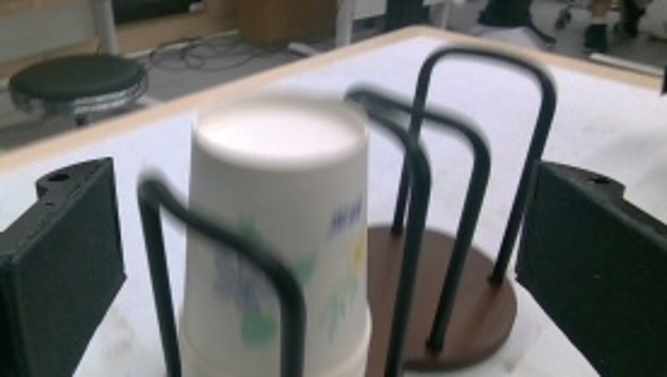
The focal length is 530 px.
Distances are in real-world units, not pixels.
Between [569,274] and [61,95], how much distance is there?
1139 millimetres

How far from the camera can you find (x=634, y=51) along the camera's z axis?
9.103ft

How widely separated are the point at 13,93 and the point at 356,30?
1.646 metres

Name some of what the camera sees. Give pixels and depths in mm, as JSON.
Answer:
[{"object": "cups", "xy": [298, 199], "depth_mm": 141}]

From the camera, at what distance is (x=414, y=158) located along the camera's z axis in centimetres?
17.7

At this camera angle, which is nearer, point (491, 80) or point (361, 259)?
point (361, 259)

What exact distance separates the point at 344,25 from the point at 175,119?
193.9 centimetres

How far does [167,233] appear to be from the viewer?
33.4cm

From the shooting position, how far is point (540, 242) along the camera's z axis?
0.104m

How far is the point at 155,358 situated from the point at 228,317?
111 mm

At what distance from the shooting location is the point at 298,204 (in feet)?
0.463

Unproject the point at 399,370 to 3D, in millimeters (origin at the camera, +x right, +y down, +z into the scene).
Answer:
(27, 76, 222)

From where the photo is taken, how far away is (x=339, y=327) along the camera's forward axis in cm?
17.0

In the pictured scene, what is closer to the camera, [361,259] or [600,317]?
[600,317]

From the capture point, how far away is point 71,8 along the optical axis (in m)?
1.623

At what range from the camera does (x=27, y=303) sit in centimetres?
6.5

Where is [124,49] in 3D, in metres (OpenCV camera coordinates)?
(-0.982, -0.652, 2.356)

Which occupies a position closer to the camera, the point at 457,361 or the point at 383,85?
the point at 457,361
